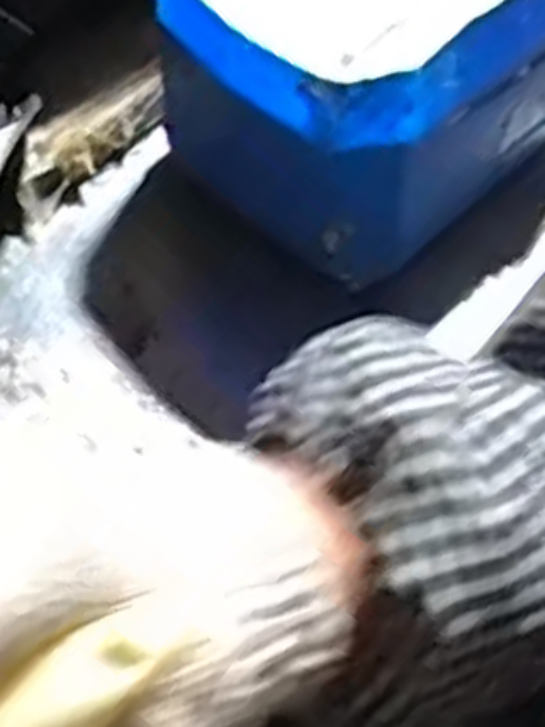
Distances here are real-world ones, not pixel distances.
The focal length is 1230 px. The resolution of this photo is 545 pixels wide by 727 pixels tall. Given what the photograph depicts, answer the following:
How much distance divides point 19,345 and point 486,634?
290 mm

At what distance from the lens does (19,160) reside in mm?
548

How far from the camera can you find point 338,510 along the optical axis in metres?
0.284

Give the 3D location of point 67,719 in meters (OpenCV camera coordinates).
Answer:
(-0.036, 0.062, 0.217)

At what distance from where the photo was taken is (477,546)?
27.4cm

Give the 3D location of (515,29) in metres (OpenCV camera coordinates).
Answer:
(0.093, -0.128, 0.477)

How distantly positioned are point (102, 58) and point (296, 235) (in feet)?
0.418

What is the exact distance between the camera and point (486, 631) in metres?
0.280

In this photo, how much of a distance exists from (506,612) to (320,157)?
0.772 feet

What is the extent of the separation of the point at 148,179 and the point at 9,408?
0.140 m

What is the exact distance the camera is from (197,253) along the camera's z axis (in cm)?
57.9

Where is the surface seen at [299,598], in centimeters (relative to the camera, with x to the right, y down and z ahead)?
(0.5, 4.9, 26.4)

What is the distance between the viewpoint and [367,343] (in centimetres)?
29.8

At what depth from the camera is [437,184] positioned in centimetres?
49.9

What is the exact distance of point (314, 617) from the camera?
266mm

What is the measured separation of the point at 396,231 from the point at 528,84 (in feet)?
0.269

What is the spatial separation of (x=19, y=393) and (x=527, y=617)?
274 mm

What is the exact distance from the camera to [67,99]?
0.558 meters
